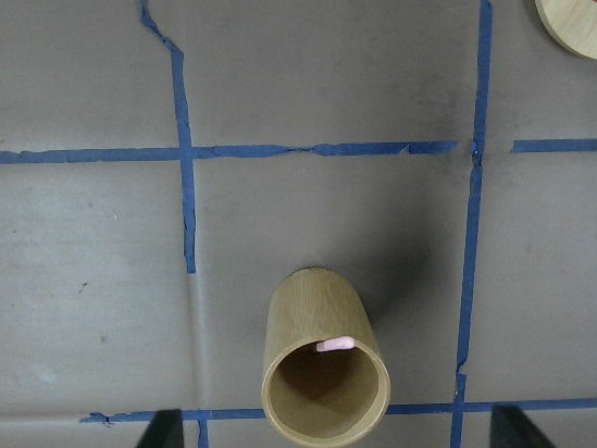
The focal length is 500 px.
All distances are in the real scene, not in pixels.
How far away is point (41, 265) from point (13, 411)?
147mm

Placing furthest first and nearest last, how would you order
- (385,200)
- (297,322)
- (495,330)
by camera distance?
(495,330) → (385,200) → (297,322)

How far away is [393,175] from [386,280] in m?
0.090

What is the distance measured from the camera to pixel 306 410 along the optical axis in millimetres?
352

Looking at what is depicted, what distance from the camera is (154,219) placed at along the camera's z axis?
41.7 cm

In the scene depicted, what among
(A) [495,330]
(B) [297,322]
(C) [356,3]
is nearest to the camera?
(B) [297,322]

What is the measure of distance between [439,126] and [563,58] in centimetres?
10.7

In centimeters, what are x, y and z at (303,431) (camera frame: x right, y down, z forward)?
(0.4, 13.7, 33.0)

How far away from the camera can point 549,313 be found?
1.442 ft

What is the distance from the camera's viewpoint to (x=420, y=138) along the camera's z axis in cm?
40.4

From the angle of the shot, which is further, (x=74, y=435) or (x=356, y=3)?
(x=74, y=435)

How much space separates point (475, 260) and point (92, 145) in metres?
0.330

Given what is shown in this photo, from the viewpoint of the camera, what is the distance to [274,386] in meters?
0.333

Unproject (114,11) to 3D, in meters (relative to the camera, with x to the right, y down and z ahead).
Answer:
(-0.138, -0.159, 0.380)

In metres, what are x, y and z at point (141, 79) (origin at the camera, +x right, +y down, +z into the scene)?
(-0.121, -0.111, 0.391)

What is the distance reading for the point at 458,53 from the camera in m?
0.389

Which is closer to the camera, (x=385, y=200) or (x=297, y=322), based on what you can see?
(x=297, y=322)

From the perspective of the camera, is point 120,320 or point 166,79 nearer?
point 166,79

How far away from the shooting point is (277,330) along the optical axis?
0.345 m

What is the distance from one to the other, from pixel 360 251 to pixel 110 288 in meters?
0.216

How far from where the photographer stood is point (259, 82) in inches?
15.44

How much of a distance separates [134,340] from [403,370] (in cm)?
24.2

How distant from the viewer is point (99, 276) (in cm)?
42.8
